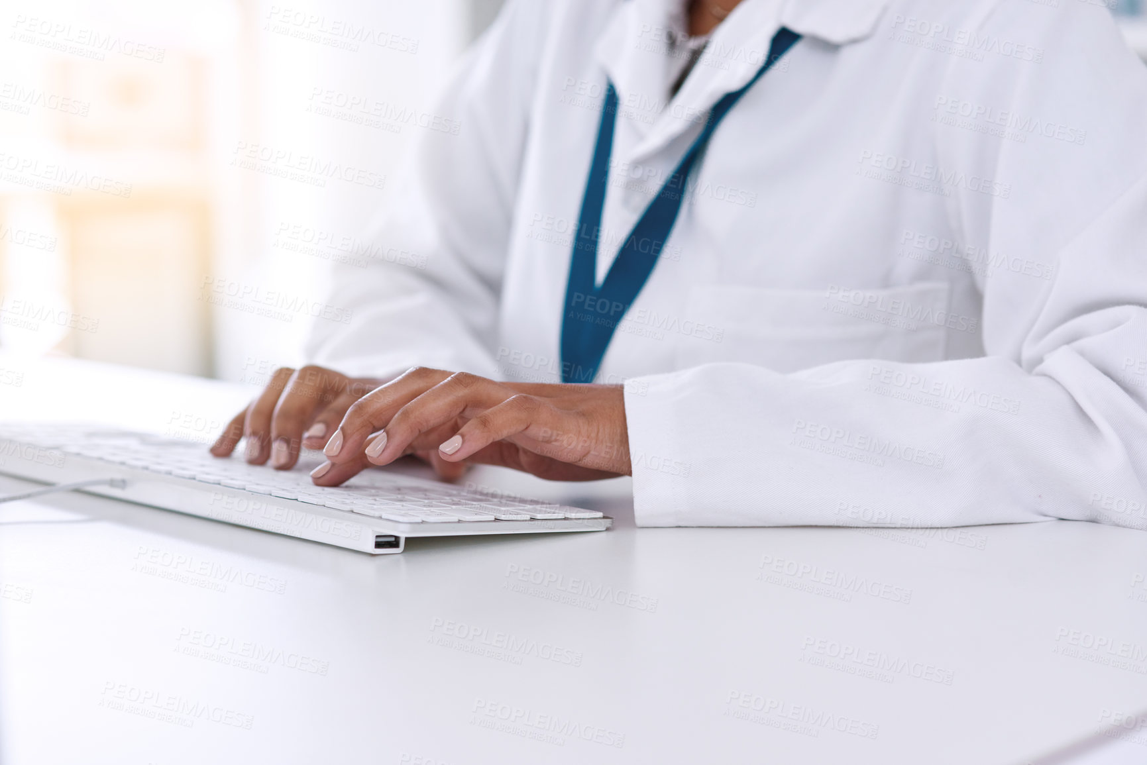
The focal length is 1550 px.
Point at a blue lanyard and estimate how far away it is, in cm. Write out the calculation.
Location: (633, 257)
Edge pixels: (564, 381), (781, 30)
Apparent size = √((781 − 564)² + (381 − 30)²) = 413 px
Actual size ≈ 28.4 cm
Distance from the camera = focal length × actual size ÷ apparent size = 1550 × 28.4 ÷ 413 = 106.6 cm
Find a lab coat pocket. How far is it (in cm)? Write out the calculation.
Location: (817, 326)
Edge pixels: (684, 333), (973, 328)
Apparent size = √((973 − 684)² + (333 − 328)²) = 289 px
Actual size ≈ 19.0 cm
Distance from the camera = focal length × actual size ÷ apparent size = 1550 × 19.0 ÷ 289 = 101.9 cm
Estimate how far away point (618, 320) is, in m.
1.054
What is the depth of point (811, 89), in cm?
101.6
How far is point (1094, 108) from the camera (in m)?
0.881
